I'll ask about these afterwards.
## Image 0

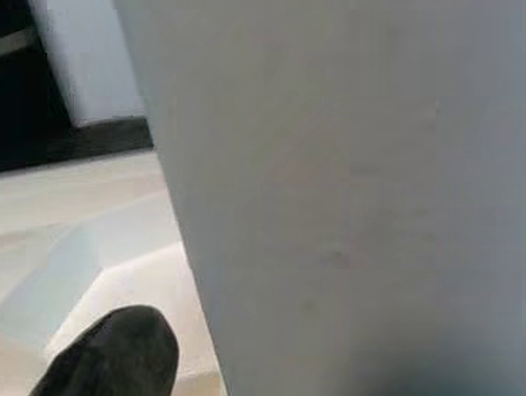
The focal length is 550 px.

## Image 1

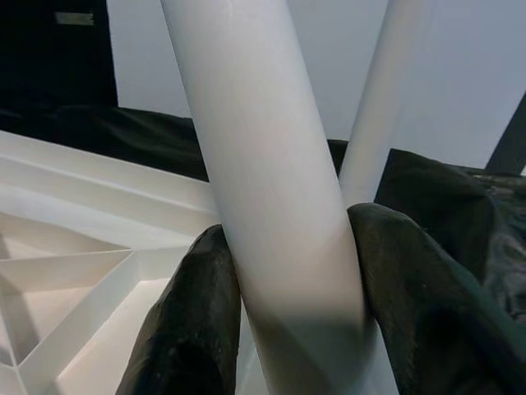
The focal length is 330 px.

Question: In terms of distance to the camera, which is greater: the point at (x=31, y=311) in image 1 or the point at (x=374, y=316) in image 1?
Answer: the point at (x=31, y=311) in image 1

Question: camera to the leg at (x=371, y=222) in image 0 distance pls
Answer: 54 mm

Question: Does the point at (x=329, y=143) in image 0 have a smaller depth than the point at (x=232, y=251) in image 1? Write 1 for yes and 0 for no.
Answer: 1

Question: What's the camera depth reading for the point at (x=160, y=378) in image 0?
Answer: 81 mm

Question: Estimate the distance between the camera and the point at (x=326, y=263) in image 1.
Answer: 73 mm

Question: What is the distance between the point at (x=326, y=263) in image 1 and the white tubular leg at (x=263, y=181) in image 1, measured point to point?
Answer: 23 mm

